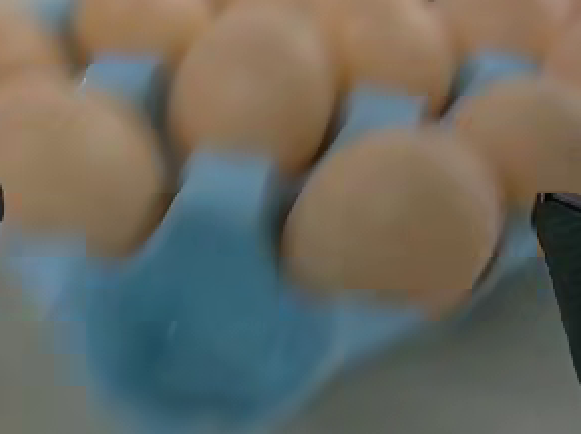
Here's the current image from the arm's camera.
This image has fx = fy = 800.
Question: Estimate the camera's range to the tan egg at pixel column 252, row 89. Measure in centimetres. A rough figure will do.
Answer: 18 cm, roughly.

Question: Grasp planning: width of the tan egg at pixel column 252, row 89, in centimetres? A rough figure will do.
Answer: 4 cm, roughly.

